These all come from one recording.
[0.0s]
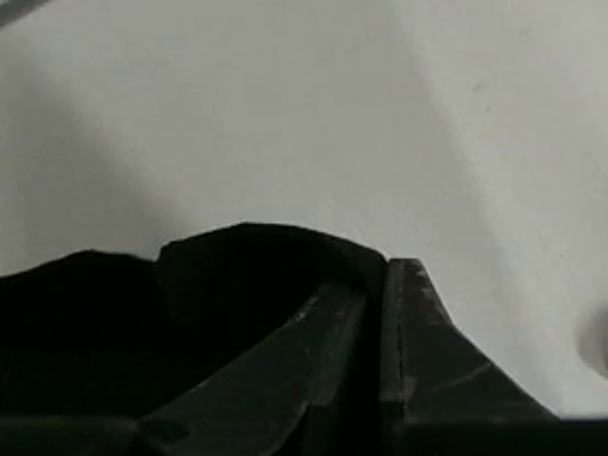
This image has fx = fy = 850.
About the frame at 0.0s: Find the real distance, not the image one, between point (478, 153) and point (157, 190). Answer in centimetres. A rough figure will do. 14cm
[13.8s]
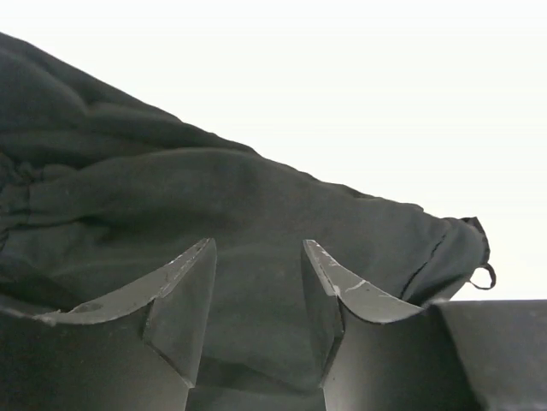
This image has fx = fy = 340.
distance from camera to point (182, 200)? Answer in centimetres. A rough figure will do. Roughly 18cm from the viewpoint.
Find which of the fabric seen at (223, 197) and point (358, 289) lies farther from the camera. The fabric seen at (223, 197) is the farther one.
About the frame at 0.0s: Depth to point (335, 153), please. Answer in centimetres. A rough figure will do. I'd say 36cm.
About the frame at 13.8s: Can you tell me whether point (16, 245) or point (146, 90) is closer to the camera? Point (16, 245) is nearer.
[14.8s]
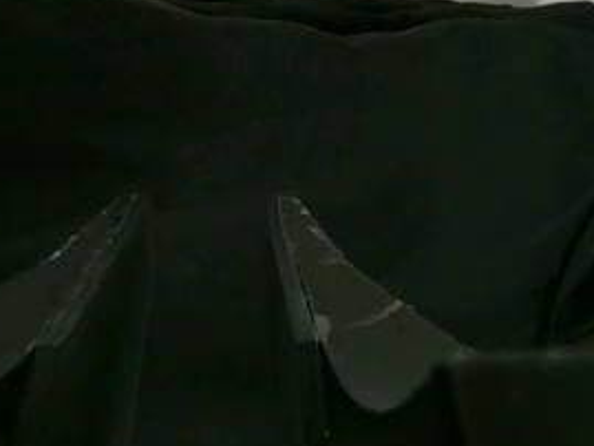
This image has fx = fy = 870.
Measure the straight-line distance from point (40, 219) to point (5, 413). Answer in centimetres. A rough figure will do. approx 13cm
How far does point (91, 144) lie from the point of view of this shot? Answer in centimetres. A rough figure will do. Approximately 19cm.
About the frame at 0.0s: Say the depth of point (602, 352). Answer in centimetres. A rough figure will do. It's about 39cm away.
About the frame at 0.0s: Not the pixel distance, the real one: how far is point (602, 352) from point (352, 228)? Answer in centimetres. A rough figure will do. About 14cm apart.
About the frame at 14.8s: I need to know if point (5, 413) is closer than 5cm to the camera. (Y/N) N
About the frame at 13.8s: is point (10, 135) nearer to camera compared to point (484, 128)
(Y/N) Y
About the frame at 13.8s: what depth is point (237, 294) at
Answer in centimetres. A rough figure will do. That's 22cm.
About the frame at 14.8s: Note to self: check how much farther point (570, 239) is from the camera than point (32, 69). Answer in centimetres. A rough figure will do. 11cm behind.
